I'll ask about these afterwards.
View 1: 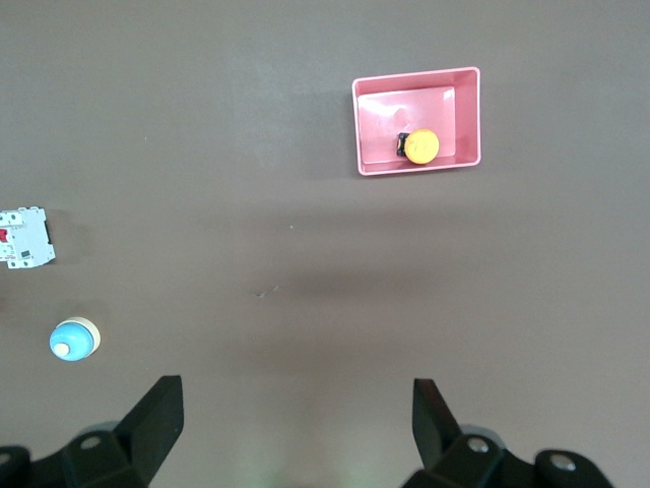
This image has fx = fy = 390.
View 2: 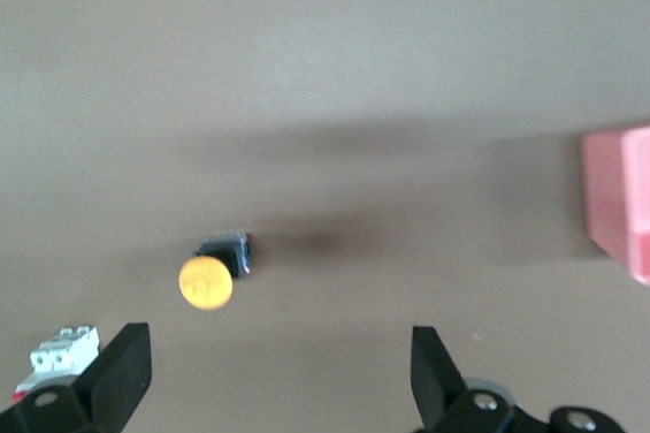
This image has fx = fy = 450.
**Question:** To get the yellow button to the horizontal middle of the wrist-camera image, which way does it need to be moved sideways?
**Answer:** right

